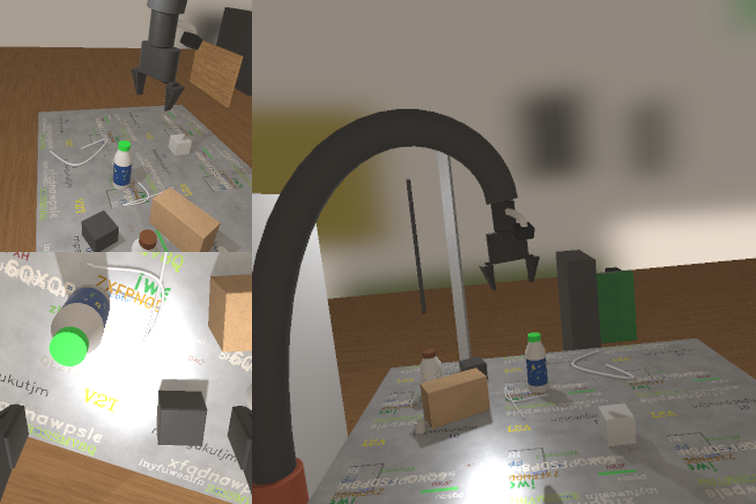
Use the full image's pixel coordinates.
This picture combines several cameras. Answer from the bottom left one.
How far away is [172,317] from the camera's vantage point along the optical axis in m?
0.378

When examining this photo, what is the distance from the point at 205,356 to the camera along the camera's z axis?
400 mm

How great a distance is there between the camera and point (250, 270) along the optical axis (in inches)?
13.70

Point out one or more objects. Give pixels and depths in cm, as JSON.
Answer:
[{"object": "block", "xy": [180, 417], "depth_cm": 39.2}, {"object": "bottle", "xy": [79, 325], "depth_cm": 27.1}]

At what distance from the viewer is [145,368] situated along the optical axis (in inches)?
16.19

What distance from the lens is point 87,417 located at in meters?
0.451

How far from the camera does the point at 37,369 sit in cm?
41.8
